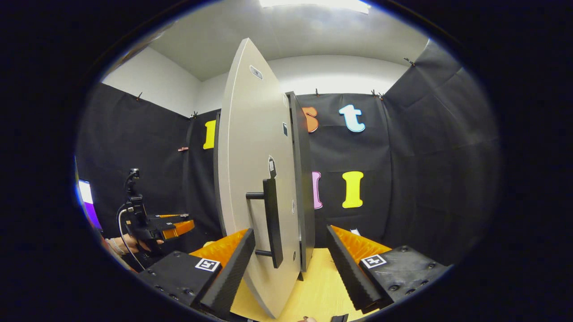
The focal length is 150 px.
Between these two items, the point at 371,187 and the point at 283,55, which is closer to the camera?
the point at 371,187

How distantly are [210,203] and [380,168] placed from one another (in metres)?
1.26

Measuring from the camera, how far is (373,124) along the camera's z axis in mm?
818

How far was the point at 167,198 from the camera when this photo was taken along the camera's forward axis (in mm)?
794

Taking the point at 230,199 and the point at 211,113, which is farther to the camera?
the point at 211,113

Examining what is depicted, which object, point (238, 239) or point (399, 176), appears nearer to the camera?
point (238, 239)

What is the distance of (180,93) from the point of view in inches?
48.63

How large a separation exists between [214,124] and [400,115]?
4.602 feet

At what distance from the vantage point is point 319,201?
0.85 metres

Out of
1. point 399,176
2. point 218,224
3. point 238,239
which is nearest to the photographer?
point 238,239

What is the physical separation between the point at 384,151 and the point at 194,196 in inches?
58.38

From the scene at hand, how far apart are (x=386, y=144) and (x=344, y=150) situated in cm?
31.3

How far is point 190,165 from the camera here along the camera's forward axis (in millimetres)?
1052

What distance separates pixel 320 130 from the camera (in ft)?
2.98

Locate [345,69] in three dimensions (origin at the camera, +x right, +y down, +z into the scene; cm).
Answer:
(58.2, -108.0, 105.9)

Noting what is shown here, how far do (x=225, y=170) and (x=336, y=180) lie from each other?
809 millimetres

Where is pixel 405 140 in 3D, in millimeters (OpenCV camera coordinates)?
(701, -163, 630)

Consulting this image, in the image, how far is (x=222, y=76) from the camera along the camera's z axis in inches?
56.77

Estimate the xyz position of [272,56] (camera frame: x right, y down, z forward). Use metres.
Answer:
(-0.195, -1.611, 1.367)

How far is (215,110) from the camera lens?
1.10 m

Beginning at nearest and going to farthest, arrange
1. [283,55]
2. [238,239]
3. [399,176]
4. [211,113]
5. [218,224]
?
1. [238,239]
2. [399,176]
3. [218,224]
4. [211,113]
5. [283,55]

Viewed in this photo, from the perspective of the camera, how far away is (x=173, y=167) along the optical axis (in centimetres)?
92.5

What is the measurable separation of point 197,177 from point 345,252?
1238mm
